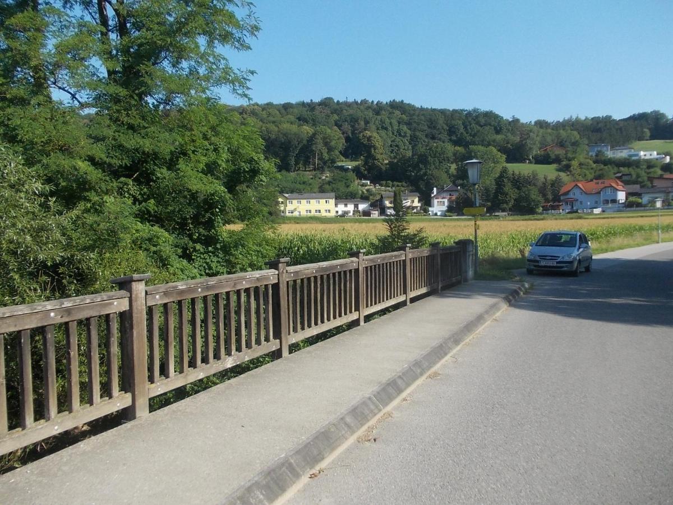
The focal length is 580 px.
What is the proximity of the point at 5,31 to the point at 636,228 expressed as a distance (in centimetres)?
4955

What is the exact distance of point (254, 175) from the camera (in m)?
15.6

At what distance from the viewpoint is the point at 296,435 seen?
4.47m

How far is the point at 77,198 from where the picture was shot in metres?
11.6

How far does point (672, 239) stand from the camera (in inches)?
1876

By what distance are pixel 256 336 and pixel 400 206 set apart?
12016 mm

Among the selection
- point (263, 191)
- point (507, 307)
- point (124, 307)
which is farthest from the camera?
point (263, 191)

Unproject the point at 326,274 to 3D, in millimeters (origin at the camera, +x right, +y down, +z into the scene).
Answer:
(-144, 308, 8062)

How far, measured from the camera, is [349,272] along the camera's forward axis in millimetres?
8781

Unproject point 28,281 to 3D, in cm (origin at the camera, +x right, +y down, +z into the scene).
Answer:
(-333, 31, 628)

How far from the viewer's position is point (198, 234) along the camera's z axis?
48.3 ft

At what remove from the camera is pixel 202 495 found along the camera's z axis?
3.48 meters

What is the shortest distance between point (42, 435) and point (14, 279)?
2605mm

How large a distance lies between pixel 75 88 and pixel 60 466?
9920 millimetres

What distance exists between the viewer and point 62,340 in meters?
6.14

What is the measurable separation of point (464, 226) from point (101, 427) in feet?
157

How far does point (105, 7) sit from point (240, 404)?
1188 centimetres

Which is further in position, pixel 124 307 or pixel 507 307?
pixel 507 307

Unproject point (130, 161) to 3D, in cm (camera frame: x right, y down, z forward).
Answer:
(-447, -198, 1259)

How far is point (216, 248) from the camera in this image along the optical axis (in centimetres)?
1492

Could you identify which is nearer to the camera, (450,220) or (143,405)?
(143,405)

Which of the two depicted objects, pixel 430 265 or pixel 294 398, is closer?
pixel 294 398

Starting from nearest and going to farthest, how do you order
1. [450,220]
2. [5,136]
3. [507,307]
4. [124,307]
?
[124,307]
[5,136]
[507,307]
[450,220]
